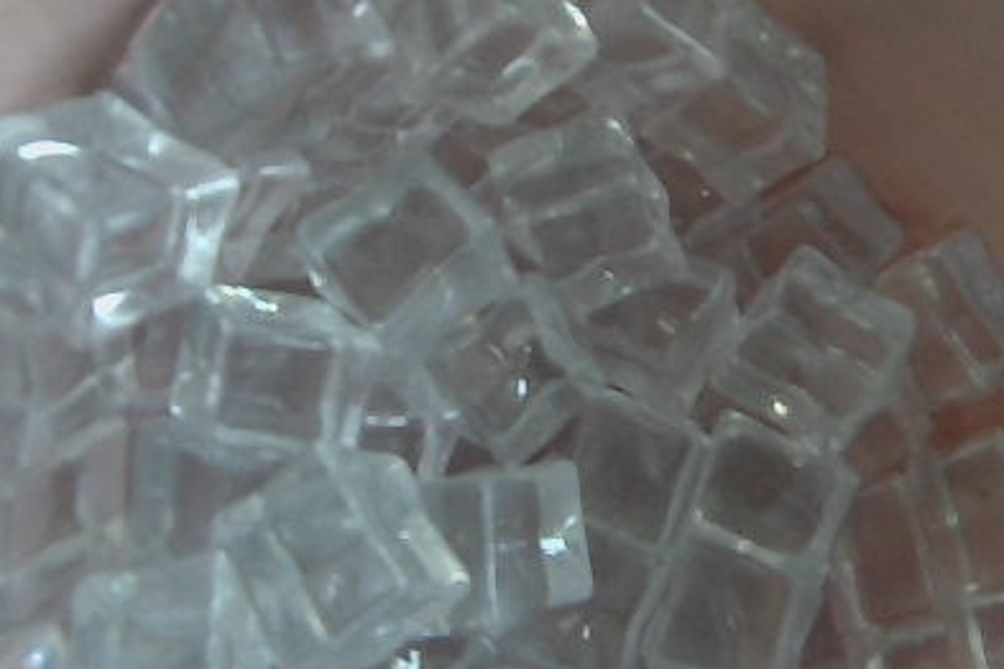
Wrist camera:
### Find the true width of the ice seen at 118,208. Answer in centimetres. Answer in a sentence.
Side to side, the width of the ice seen at 118,208 is about 2 centimetres.

